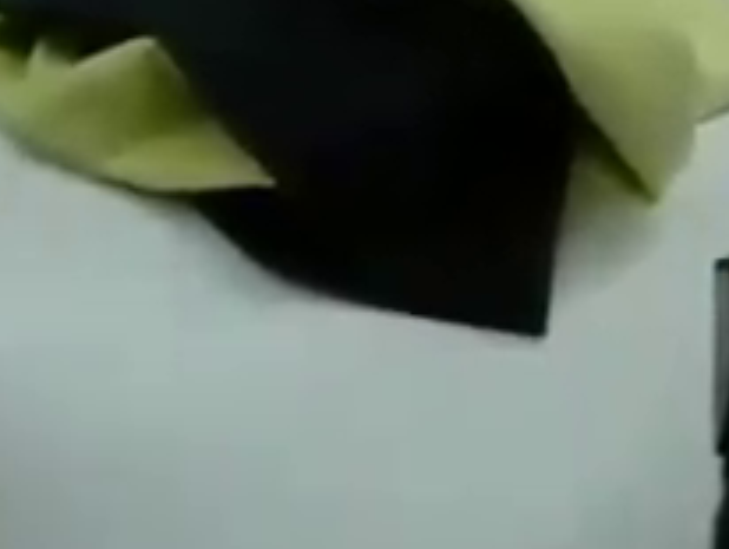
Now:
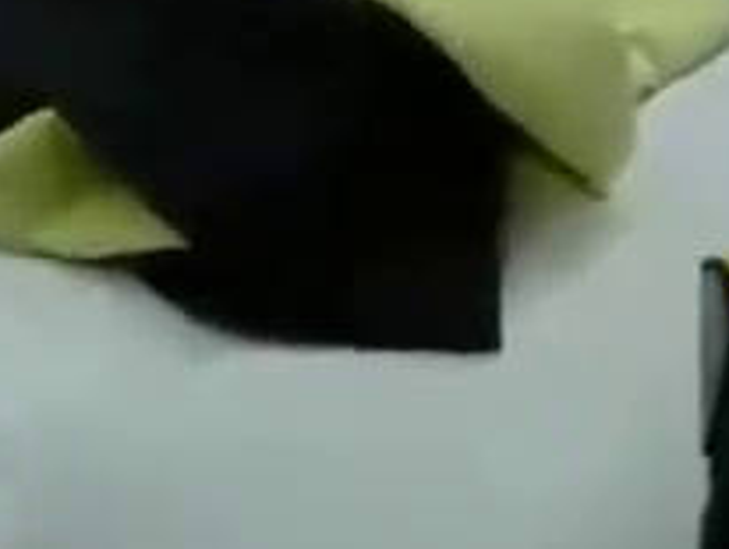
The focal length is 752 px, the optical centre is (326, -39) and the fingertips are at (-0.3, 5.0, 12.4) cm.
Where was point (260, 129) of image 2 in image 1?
[364, 84]
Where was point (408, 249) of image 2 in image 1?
[486, 225]
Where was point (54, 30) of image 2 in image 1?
out of view
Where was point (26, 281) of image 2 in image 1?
[94, 208]
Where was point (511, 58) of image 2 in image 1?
[600, 56]
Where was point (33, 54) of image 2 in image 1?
out of view
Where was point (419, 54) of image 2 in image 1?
[521, 39]
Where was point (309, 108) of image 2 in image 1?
[414, 71]
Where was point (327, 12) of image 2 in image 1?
out of view
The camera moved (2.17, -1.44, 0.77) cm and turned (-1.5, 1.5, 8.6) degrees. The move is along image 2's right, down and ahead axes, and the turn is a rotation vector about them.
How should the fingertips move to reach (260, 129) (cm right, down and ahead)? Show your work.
Match in image 1: (364, 84)
Lens distortion: small
With the camera's turn undone = (364, 84) rotated by (1.5, -1.5, -8.6) degrees = (361, 58)
Disparity in x = 361 - 260 = 101 px
Pixels from centre = 361 - 326 = 35 px
Depth = (focal length * move right - pixels from centre * move ahead) / disparity = (752 * 2.17 - 35 * 0.77) / 101 = (1631.84 - 26.95) / 101 = 1604.89 / 101 = 15.9 cm
Right of the camera = (x - centre x) * depth / focal length = (260 - 326) * 15.9 / 752 = -1.4 cm
Down from the camera = (y - centre y) * depth / focal length = (129 - (-39)) * 15.9 / 752 = 3.6 cm
From the fingertips = (right, down, depth) - fingertips = (-1.4, 3.6, 15.9) - (-0.3, 5.0, 12.4) = (-1.1, -1.4, 3.5) cm
Would closing now pinch that exact spot? no
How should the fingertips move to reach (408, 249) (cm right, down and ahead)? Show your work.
Match in image 1: (486, 225)
Lens distortion: large, but it has little effect on this depth
With the camera's turn undone = (486, 225) rotated by (1.5, -1.5, -8.6) degrees = (500, 177)
Disparity in x = 500 - 408 = 92 px
Pixels from centre = 500 - 326 = 174 px
Depth = (focal length * move right - pixels from centre * move ahead) / disparity = (752 * 2.17 - 174 * 0.77) / 92 = (1631.84 - 133.98) / 92 = 1497.86 / 92 = 16.3 cm
Right of the camera ≈ 1.9 cm
Down from the camera ≈ 6.6 cm
From the fingertips = (right, down, depth) - fingertips = (1.9, 6.6, 16.3) - (-0.3, 5.0, 12.4) = (2.2, 1.6, 3.9) cm
Would closing now pinch that exact spot? no
